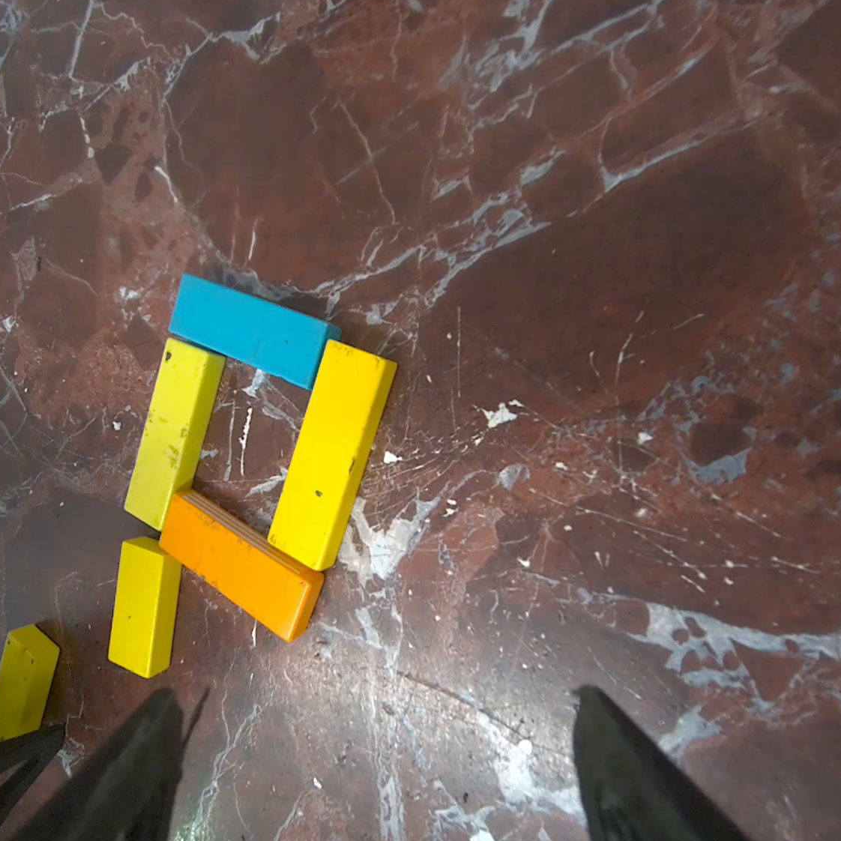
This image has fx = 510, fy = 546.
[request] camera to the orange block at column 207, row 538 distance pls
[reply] roughly 9.7 in
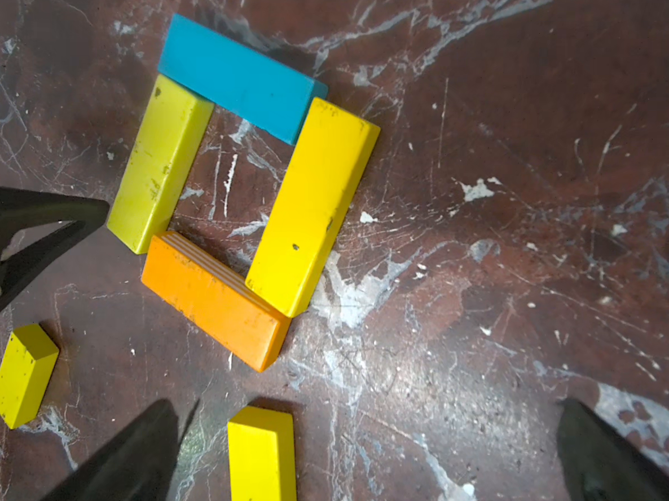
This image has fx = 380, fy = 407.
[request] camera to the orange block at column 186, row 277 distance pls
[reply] roughly 7.8 in
